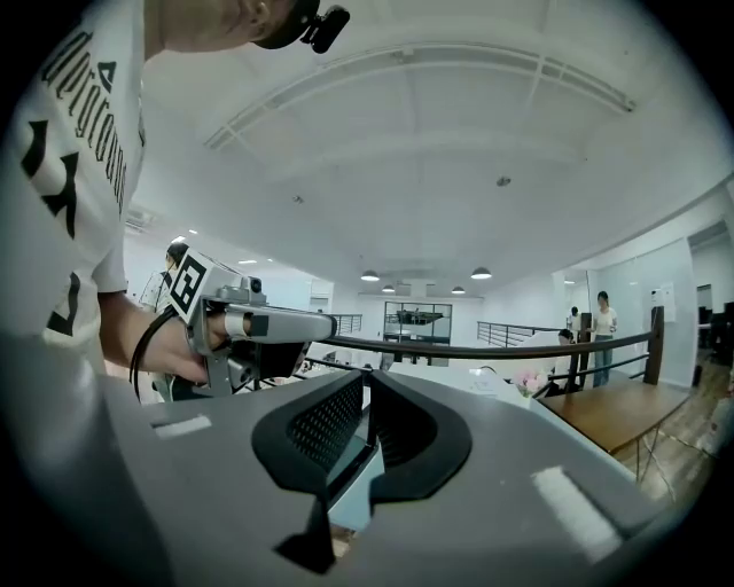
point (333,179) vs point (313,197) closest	point (333,179)
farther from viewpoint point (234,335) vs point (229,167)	point (229,167)
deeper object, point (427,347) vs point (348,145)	point (348,145)
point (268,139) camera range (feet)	6.4
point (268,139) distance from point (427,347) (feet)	11.2
